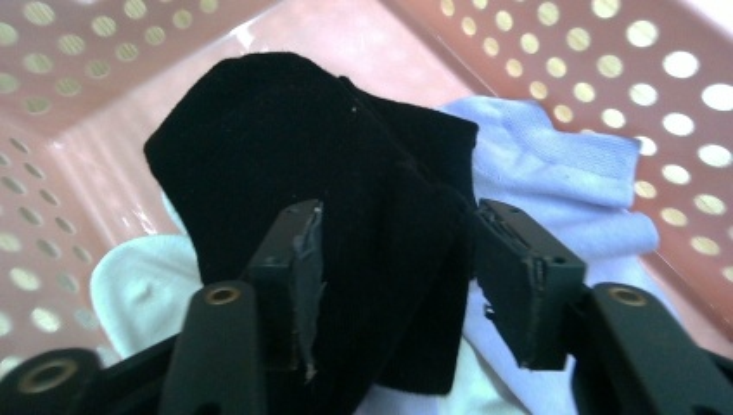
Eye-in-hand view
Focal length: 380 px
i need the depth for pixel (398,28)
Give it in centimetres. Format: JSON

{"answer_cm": 20.1}

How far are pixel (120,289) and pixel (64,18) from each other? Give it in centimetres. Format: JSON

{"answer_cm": 11.0}

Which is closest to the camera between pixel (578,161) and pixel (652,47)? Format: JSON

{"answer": "pixel (652,47)"}

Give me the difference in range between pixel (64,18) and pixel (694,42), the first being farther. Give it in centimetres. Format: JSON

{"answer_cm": 3.8}

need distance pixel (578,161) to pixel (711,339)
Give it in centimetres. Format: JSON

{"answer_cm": 9.4}

